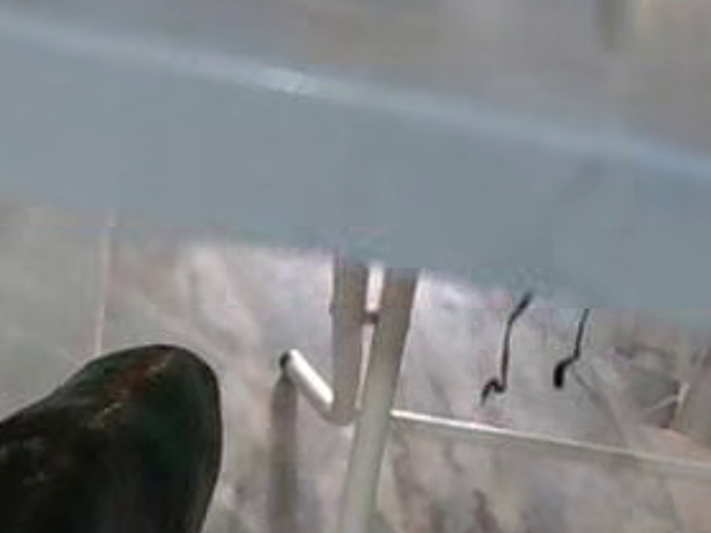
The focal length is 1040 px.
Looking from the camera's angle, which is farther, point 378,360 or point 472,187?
point 378,360

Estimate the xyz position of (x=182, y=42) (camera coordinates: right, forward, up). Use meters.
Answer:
(-0.034, 0.217, 0.044)

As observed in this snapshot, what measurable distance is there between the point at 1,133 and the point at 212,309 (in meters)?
1.07

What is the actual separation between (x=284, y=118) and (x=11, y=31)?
55mm

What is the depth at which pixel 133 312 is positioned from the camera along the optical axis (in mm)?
1274

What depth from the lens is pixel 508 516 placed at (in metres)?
1.06

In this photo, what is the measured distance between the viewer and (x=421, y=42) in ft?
0.75

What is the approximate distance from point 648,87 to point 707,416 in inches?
41.62

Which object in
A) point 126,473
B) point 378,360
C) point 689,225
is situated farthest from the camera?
point 378,360

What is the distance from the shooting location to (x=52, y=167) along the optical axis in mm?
226

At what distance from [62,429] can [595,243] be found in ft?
0.51

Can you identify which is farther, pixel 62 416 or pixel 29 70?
pixel 29 70

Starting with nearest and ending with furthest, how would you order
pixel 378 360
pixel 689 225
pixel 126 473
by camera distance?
1. pixel 126 473
2. pixel 689 225
3. pixel 378 360

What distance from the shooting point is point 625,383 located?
1232mm

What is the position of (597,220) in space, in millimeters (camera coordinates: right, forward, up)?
(50, 212, 10)

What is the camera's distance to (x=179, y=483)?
90mm

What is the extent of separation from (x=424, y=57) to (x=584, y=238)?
0.05m

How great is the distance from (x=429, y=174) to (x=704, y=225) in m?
0.06

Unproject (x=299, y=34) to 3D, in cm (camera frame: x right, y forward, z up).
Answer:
(-1.1, 22.6, 4.9)

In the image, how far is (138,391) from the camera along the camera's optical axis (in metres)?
0.09

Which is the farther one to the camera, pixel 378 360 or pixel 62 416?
pixel 378 360

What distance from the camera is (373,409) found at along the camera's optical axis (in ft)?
2.53

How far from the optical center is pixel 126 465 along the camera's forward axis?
0.08 meters
